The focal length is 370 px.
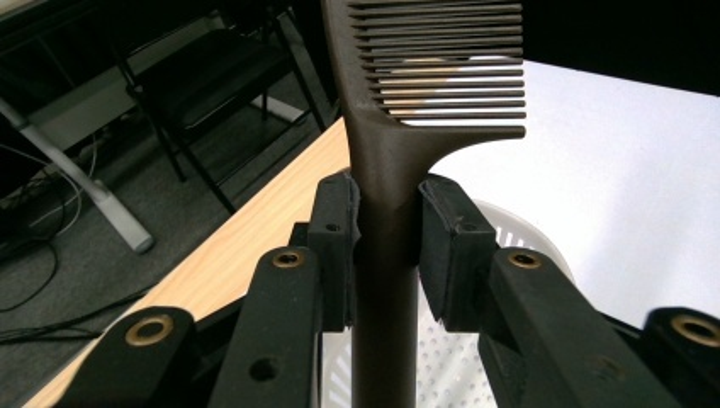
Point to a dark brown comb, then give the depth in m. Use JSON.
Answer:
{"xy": [399, 153], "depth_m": 0.097}

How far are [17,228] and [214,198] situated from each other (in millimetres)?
750

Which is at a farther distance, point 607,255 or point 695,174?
point 695,174

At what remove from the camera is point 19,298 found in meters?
1.22

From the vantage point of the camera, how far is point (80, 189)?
4.908ft

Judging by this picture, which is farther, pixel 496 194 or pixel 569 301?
pixel 496 194

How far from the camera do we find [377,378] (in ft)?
0.34

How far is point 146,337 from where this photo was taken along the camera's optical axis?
61 millimetres

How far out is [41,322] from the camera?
1.15 meters

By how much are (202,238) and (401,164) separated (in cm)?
127.4

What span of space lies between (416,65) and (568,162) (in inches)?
11.36

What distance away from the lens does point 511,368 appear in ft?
0.23

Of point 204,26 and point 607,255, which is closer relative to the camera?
point 607,255

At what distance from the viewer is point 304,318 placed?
0.194ft

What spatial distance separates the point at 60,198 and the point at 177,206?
0.57 m

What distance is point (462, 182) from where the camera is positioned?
1.111 ft

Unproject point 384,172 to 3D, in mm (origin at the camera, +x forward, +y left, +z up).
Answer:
(98, -6, 8)

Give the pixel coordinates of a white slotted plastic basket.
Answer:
(540, 243)

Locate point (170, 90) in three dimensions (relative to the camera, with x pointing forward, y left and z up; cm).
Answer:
(101.6, 52.6, 31.4)
